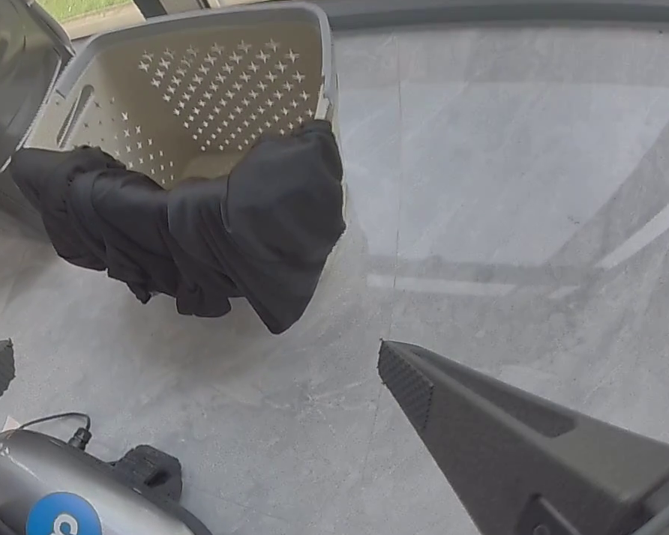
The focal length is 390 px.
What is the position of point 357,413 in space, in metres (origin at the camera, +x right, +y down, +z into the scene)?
(0.040, 0.208, 0.586)

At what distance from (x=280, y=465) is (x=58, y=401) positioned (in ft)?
1.441

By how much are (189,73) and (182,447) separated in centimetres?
59.1

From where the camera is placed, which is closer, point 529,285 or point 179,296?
point 179,296

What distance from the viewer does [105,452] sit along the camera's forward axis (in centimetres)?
60.4

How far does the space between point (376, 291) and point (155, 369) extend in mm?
386

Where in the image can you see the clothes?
(187, 219)

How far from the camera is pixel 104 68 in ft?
1.439

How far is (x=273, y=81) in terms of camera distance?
0.474m

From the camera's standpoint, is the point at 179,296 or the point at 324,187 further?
the point at 179,296

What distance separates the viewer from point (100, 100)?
45.4cm

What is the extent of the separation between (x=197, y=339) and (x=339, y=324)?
0.232 meters

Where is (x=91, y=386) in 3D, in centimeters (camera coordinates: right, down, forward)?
(-42.3, 24.9, 64.0)

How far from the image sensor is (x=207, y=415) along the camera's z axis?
607 mm

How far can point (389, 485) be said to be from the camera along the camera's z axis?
0.558m

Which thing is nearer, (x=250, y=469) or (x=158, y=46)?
(x=158, y=46)

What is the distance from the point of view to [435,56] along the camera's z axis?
2.348ft

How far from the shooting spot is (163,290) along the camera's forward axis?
1.643 ft
